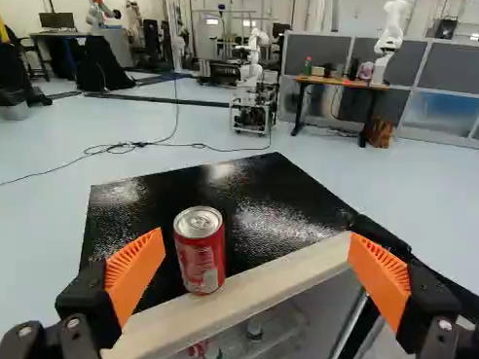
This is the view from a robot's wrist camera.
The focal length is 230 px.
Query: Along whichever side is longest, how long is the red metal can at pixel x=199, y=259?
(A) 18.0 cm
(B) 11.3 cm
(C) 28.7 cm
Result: B
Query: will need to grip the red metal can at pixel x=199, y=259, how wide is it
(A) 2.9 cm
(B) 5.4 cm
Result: B
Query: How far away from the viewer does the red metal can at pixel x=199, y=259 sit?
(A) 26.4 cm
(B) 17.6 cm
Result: A
